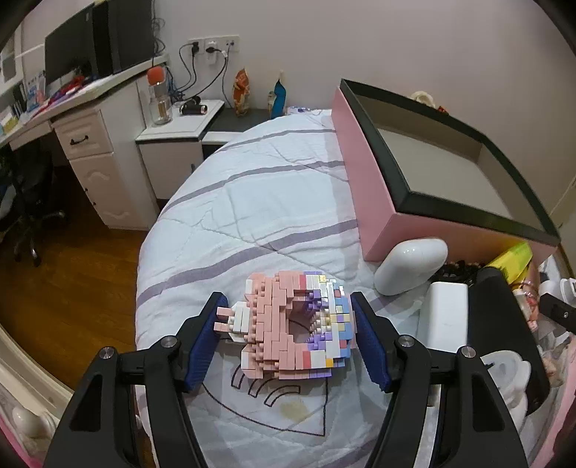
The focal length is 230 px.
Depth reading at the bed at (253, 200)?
I'd say 16.2 cm.

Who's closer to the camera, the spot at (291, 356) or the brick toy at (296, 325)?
That would be the spot at (291, 356).

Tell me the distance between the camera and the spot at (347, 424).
Depth: 8.0 cm.

